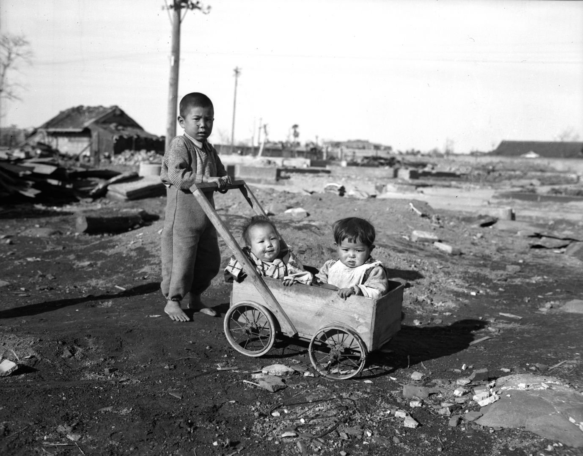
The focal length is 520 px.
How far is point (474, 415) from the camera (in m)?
3.28
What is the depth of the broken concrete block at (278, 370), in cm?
391.0
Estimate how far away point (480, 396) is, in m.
3.54
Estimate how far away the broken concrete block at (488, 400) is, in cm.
343.9
